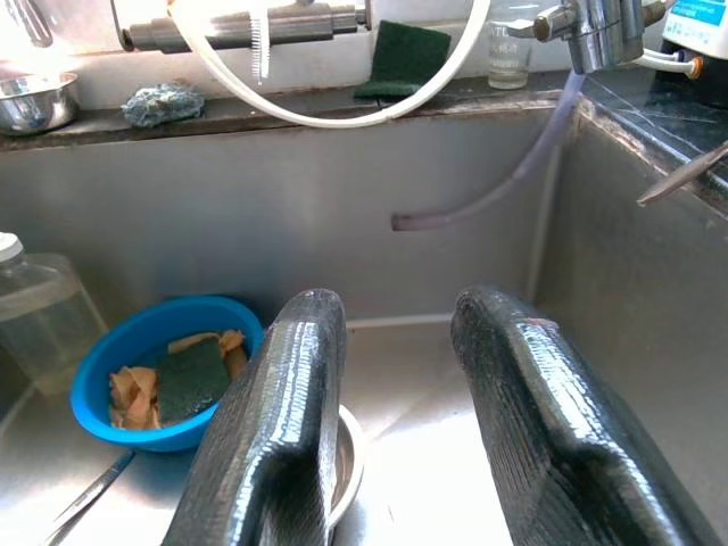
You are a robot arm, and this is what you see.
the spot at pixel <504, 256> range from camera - 0.427 m
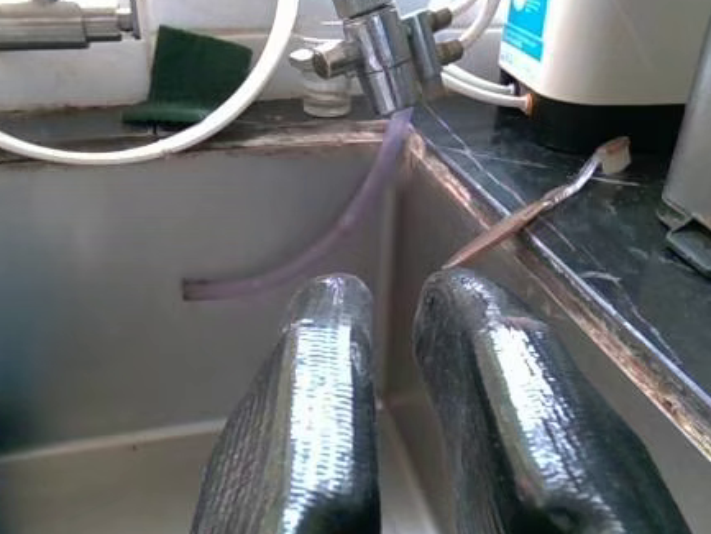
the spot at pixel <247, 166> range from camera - 0.394 m
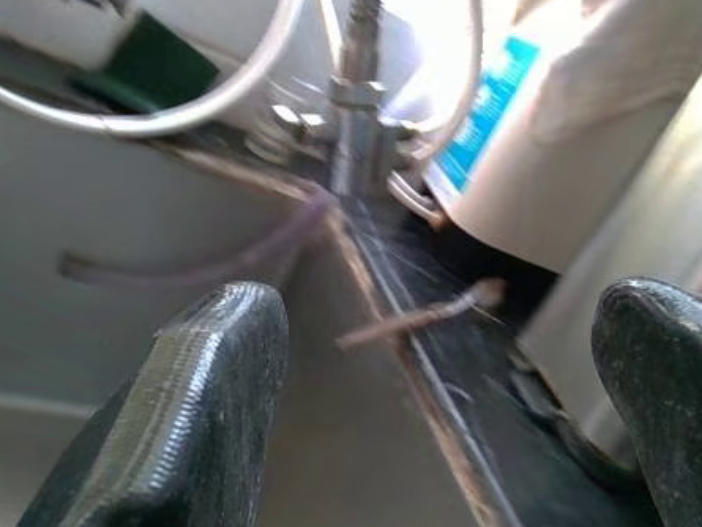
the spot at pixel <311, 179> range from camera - 0.435 m
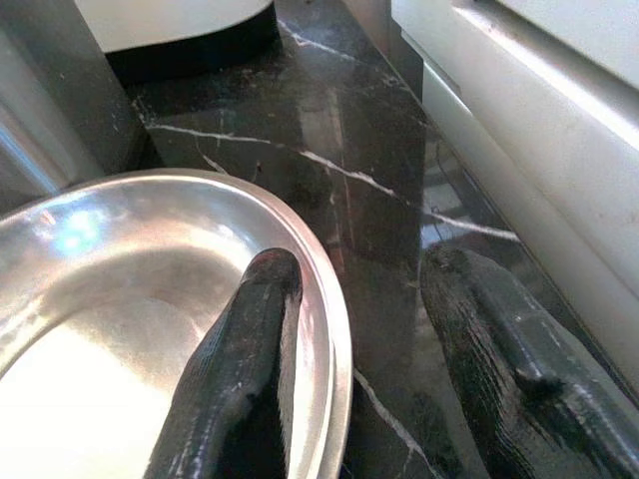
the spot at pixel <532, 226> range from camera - 0.225 m
